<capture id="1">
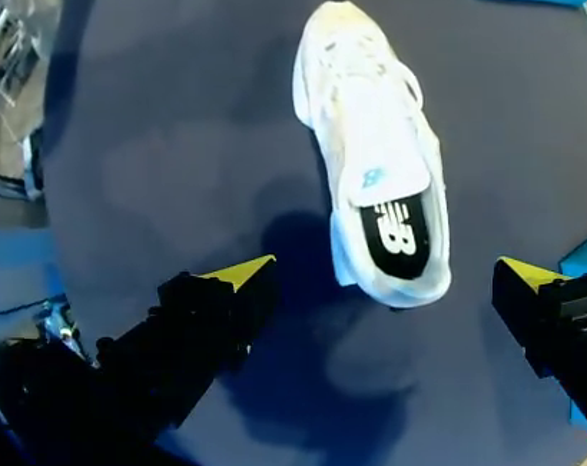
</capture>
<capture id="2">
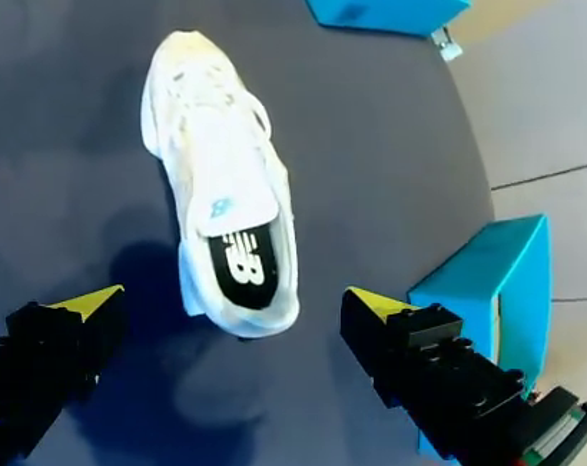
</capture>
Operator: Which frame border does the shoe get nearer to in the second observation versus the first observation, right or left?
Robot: left
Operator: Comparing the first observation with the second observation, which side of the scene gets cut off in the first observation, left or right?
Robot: right
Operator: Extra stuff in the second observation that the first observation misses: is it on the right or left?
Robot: right
